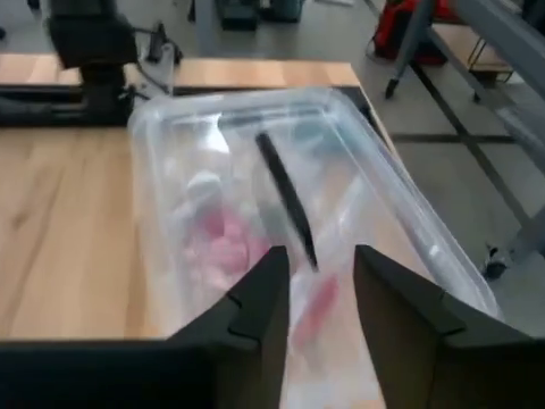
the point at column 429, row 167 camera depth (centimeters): 160
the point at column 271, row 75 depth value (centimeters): 61
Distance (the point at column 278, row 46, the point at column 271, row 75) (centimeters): 180
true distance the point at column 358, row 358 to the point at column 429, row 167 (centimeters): 145
